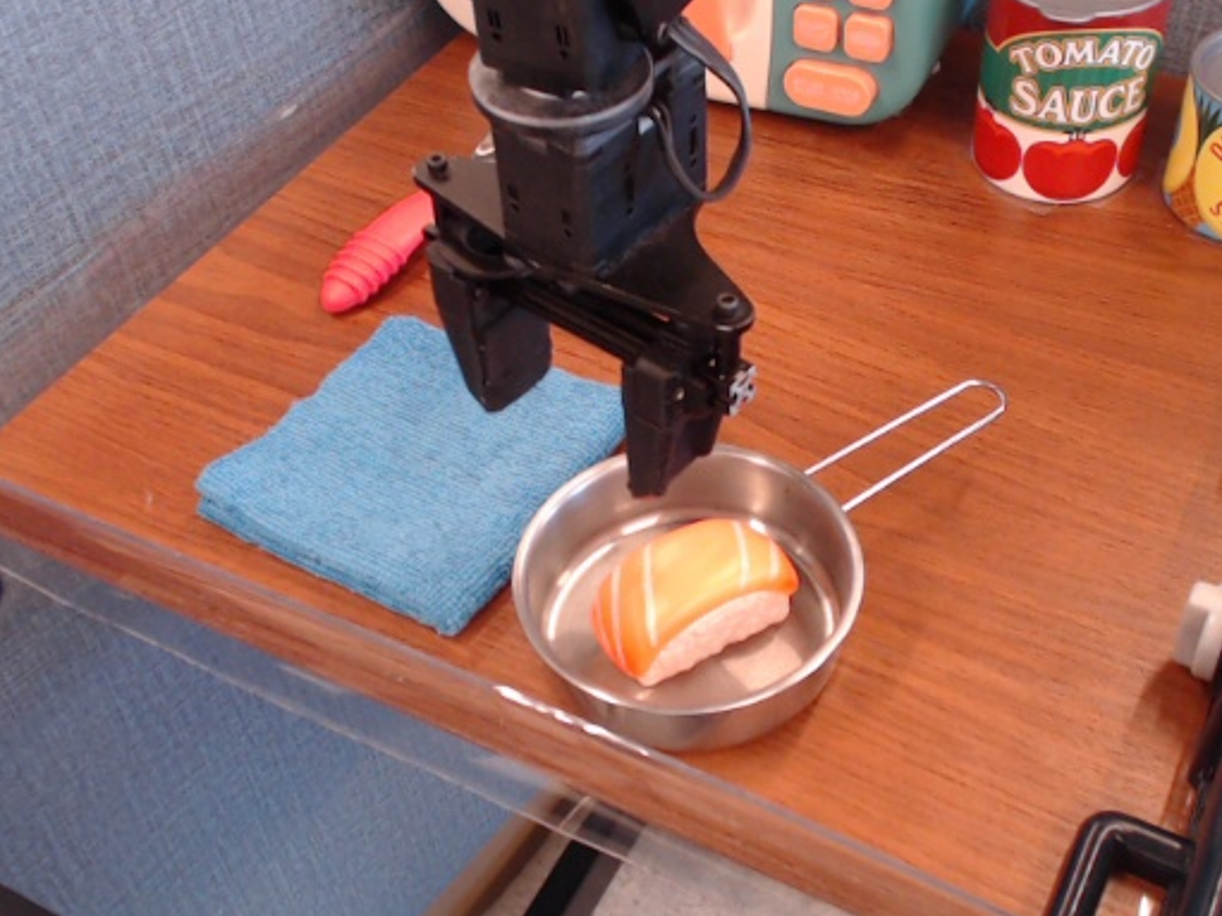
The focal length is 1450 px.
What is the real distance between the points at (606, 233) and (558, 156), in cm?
2.3
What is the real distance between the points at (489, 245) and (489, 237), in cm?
0.2
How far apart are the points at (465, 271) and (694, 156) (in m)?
0.065
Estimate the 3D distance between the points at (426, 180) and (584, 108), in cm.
7.6
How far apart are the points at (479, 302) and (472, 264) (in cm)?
1.0
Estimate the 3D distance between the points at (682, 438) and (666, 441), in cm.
2.2
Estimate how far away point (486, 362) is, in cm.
38.6
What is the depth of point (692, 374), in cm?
34.2
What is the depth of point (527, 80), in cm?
30.9
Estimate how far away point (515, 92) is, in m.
0.308
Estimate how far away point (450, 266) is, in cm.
36.5
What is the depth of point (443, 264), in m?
0.366
